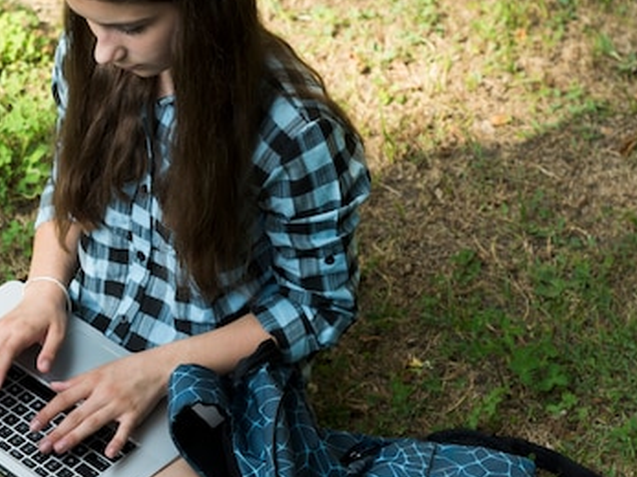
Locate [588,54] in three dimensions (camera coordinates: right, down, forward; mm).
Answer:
(846, -579, 4027)

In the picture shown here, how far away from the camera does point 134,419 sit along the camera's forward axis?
2.51 m

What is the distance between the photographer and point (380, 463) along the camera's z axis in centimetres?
262

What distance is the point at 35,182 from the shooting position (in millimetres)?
3615

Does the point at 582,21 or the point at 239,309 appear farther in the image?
the point at 582,21

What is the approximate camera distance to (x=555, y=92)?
12.9 ft

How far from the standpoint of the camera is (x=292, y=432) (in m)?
2.55

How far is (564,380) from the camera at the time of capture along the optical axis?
3099 millimetres

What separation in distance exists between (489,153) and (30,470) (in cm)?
180

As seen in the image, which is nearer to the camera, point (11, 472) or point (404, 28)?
point (11, 472)

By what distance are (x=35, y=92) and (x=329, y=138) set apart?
1.70 meters

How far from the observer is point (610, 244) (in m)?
3.47

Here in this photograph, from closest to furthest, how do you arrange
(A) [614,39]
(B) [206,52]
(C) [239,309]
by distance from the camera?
(B) [206,52]
(C) [239,309]
(A) [614,39]

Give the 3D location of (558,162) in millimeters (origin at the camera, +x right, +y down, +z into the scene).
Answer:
(695, -221, 3720)

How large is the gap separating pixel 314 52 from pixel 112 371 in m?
1.78

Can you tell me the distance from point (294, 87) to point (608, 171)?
4.95 ft

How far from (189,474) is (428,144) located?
1569mm

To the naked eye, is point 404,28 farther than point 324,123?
Yes

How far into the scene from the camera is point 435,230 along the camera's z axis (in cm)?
355

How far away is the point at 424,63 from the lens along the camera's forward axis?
4014 millimetres

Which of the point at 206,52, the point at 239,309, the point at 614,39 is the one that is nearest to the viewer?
the point at 206,52

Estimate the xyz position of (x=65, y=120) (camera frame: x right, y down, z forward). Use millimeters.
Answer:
(-532, -248, 2654)

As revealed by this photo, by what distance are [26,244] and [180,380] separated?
3.99ft
